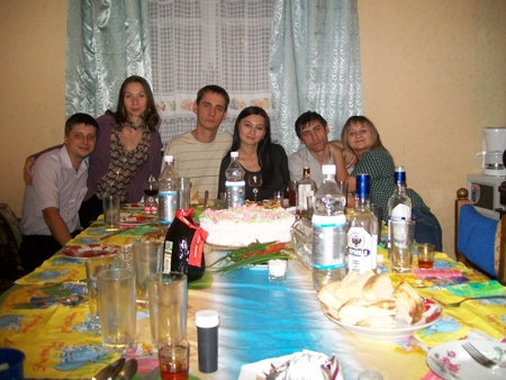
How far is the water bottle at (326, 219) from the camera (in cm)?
126.5
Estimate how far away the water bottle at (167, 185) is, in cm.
209.3
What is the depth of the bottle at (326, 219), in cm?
126.5
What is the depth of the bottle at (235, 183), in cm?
217.0
